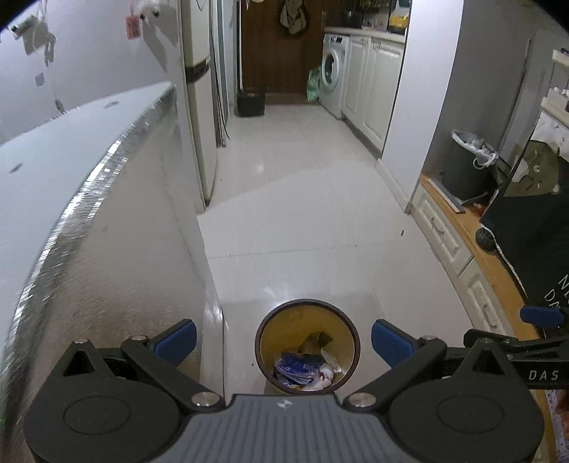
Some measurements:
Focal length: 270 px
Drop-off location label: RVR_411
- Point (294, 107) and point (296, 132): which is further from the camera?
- point (294, 107)
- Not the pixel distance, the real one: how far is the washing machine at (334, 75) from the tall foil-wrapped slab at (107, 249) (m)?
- ~2.512 meters
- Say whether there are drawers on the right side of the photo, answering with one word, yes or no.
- Yes
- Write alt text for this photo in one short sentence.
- A gripper with blue pads faces a round open container on a pale floor in a narrow room.
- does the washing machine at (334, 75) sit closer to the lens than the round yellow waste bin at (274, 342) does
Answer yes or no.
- no
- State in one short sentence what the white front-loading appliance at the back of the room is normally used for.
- It is normally used for washing clothes.
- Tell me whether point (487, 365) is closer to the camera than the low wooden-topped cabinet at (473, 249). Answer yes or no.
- yes
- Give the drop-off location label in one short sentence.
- The drop-off location label is RVR_411.
